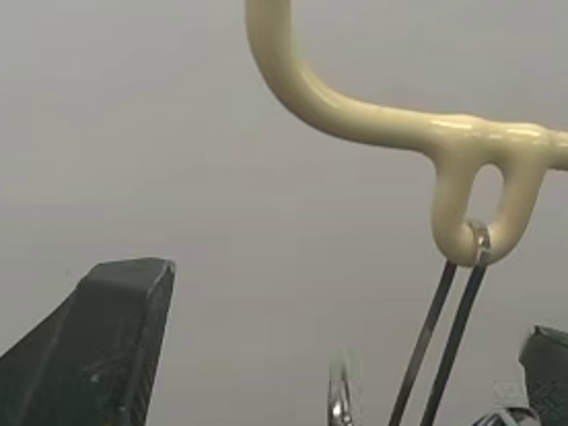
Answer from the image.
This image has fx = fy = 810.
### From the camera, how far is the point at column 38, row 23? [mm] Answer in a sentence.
The distance between the lens and the point at column 38, row 23 is 542 millimetres.

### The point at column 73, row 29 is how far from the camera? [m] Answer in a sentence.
Seen from the camera, the point at column 73, row 29 lies at a depth of 0.543 metres.

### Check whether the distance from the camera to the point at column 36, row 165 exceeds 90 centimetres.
no

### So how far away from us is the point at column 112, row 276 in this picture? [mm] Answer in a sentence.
The point at column 112, row 276 appears at a camera distance of 87 millimetres.

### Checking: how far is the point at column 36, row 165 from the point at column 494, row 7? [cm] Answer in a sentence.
The Euclidean distance from the point at column 36, row 165 to the point at column 494, row 7 measures 33.7 centimetres.

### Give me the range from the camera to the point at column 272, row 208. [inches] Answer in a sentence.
The estimated depth of the point at column 272, row 208 from the camera is 23.1 inches.

